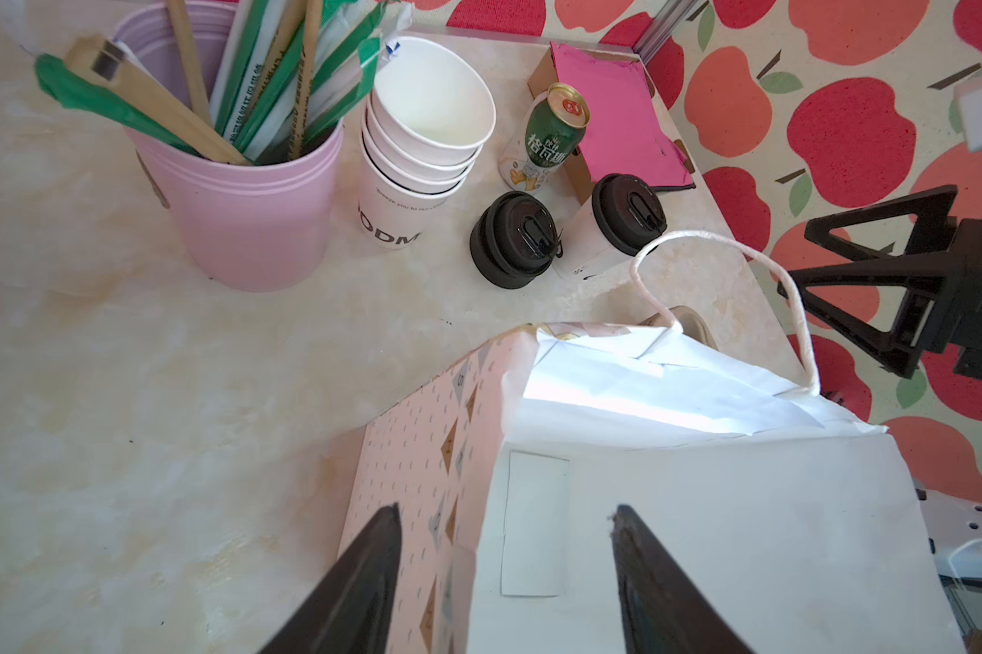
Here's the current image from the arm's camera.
Compared with the straw tub seen at (245, 208), is the loose lids seen at (515, 246) on the right or the left in the picture?
right
hey, in this photo is the straw tub seen at (245, 208) on the left or right side of the takeout coffee seen at (609, 225)?
left
Destination is the straw tub seen at (245, 208). Moving the loose lids seen at (515, 246) there: closer to the camera or farther from the camera?
closer
With the straw tub seen at (245, 208) as the destination, does the takeout coffee seen at (609, 225) travel closer to the camera or farther from the camera?
closer
